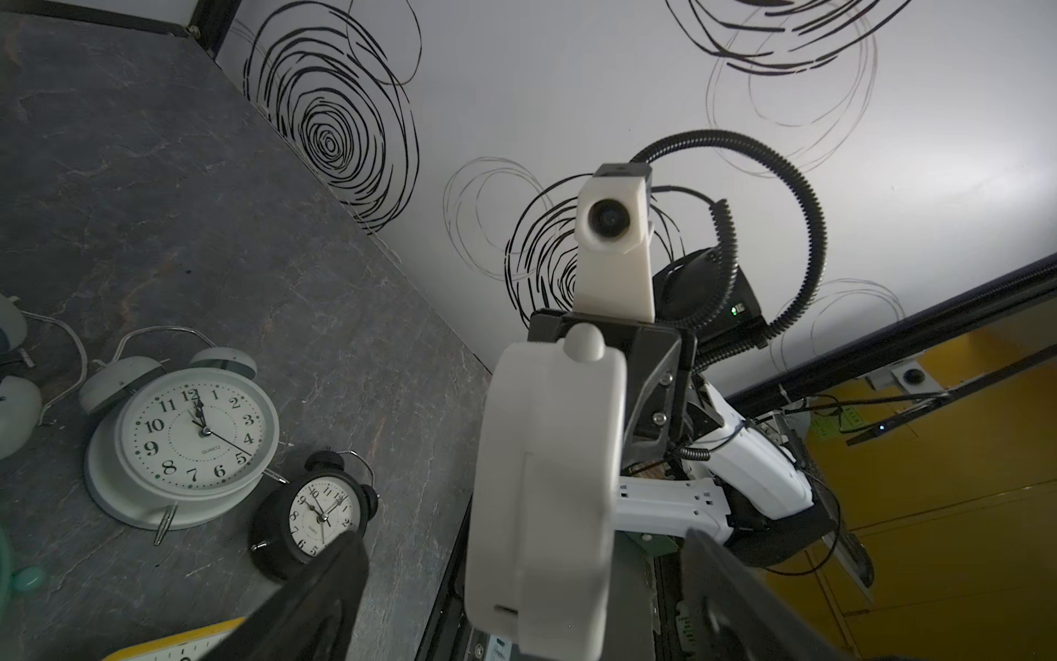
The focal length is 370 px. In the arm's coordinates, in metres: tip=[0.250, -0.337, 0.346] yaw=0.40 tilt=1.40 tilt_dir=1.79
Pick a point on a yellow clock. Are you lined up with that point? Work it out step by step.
Yellow clock: pixel (203, 637)
Where the gripper would land, going straight down: (523, 543)
Offset right in the image: about 0.008 m (measured parallel to the ground, though from here the point appears left of the landing spot)
Offset up in the image: about 0.023 m (measured parallel to the ground, though from here the point appears below the landing spot)
Image right, in the arm's axes = (cos(yaw), sin(yaw)) = (cos(0.40), sin(0.40)) = (0.921, 0.389)
Image up, in the arm's axes = (-sin(yaw), cos(yaw)) = (-0.389, 0.921)
Move = offset right * image right + offset up * image up = 0.008 * (0.921, 0.389) + 0.023 * (-0.389, 0.921) = (-0.002, 0.024) m
Goal = tip + move = (0.250, -0.337) + (-0.002, 0.024) = (0.248, -0.313) m
Length of the move = sqrt((-0.002)^2 + 0.024^2) = 0.024 m
Lined up (within 0.02 m)? 0.024 >= 0.02, so no
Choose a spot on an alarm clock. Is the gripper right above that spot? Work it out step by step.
Alarm clock: pixel (321, 505)
Where the gripper would land, going straight down: (523, 543)
Offset right in the image: about 0.050 m (measured parallel to the ground, though from here the point appears left of the landing spot)
Offset up in the image: about 0.122 m
Image right, in the arm's axes = (cos(yaw), sin(yaw)) = (cos(0.40), sin(0.40)) = (0.921, 0.389)
Image up, in the arm's axes = (-sin(yaw), cos(yaw)) = (-0.389, 0.921)
Move = offset right * image right + offset up * image up = 0.050 * (0.921, 0.389) + 0.122 * (-0.389, 0.921) = (-0.001, 0.132) m
Goal = tip + move = (0.250, -0.337) + (-0.001, 0.132) = (0.249, -0.205) m
Length of the move = sqrt((-0.001)^2 + 0.132^2) = 0.132 m
Lined up (within 0.02 m)? 0.132 >= 0.02, so no
